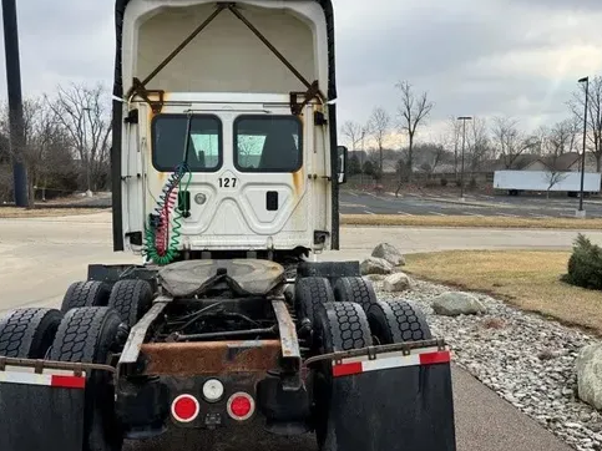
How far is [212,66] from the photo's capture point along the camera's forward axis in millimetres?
5953

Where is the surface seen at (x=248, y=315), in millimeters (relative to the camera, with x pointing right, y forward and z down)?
(-380, 4455, 653)

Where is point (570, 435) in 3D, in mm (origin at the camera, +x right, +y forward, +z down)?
(1885, 4381, 1473)

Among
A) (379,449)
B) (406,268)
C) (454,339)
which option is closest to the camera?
(379,449)

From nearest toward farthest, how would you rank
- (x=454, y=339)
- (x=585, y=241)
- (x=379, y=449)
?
1. (x=379, y=449)
2. (x=454, y=339)
3. (x=585, y=241)

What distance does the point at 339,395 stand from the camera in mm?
3089

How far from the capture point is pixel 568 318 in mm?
7757

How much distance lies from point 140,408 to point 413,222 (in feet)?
86.0

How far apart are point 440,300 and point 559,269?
5.47 meters

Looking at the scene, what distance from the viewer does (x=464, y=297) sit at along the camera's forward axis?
8558 millimetres

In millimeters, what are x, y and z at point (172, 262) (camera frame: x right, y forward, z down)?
(-1157, 5537, 331)

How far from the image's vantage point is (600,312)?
316 inches

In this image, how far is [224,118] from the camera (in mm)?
5523

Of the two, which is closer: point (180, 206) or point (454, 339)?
point (180, 206)

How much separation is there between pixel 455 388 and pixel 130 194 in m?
3.36

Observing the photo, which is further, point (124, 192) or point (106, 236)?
point (106, 236)

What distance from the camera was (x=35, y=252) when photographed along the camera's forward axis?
17.1m

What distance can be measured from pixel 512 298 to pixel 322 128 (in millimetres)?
5093

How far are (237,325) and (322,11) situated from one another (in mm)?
2897

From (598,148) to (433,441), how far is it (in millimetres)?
46673

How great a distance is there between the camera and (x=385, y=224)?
2765cm

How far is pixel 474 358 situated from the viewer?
6.45 metres

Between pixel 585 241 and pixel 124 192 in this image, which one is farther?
pixel 585 241
